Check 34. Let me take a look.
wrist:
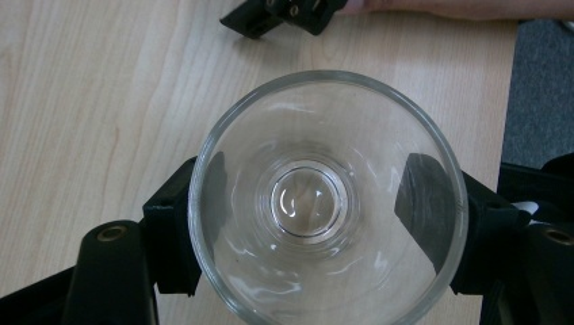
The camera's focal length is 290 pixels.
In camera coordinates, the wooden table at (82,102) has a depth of 7.9 inches.
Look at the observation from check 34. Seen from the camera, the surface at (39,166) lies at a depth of 7.7 inches.
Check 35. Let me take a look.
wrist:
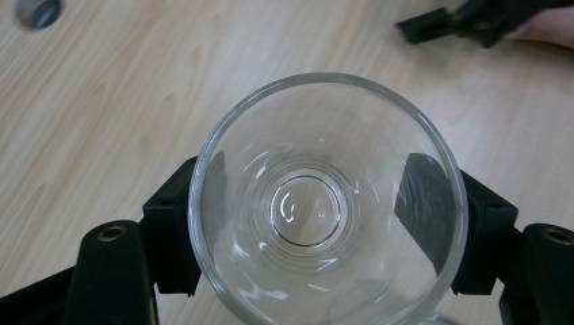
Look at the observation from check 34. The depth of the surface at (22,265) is 7.4 inches.
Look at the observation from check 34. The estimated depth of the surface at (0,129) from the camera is 7.8 inches.
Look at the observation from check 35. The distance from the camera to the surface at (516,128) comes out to 9.2 inches.
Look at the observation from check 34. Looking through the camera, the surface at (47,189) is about 7.6 inches away.
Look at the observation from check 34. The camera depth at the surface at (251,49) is 8.0 inches.
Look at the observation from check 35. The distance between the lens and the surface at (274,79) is 10.0 inches.
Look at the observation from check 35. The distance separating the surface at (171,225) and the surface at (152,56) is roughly 9.5 inches.
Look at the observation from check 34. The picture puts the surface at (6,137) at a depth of 7.8 inches.
